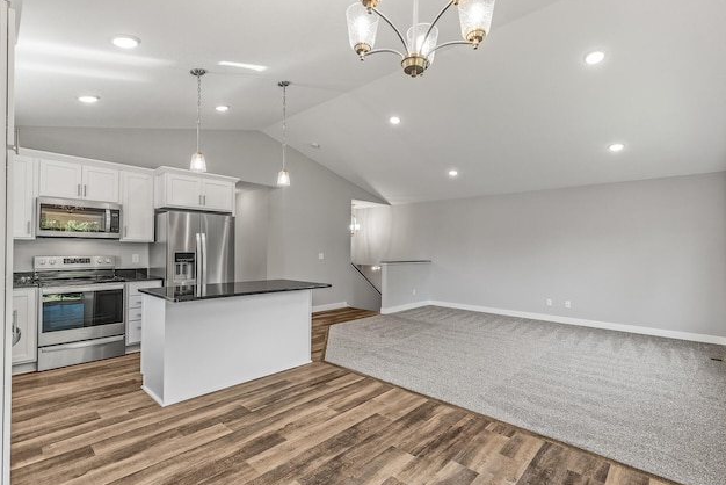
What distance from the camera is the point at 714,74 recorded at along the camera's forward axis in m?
3.25

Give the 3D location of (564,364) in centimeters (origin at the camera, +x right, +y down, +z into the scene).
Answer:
(222, 135, 399)

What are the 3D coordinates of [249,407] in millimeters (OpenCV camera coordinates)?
(-895, 1310, 2878)

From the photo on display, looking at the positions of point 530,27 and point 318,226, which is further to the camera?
point 318,226

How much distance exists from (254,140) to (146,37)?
11.6ft

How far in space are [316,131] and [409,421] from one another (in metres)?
4.63

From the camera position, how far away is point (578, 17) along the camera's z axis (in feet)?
9.72

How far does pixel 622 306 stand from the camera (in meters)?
5.60

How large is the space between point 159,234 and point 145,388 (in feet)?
6.92

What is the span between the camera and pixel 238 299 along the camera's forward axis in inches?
133

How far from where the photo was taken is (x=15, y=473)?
201 centimetres

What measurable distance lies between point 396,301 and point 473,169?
2.84m

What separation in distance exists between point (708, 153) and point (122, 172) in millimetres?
7218

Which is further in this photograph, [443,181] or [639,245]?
[443,181]

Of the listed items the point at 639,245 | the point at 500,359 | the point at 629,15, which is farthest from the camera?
the point at 639,245

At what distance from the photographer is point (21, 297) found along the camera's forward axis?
3540 millimetres

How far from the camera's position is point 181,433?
2.47 metres

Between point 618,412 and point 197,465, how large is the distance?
3059mm

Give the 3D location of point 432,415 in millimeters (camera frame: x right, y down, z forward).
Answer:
(531, 1332, 2785)

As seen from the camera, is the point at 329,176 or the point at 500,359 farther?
the point at 329,176

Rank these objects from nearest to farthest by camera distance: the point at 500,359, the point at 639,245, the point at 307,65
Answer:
the point at 307,65 → the point at 500,359 → the point at 639,245

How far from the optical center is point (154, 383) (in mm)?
3058

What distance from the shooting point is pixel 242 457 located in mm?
2205
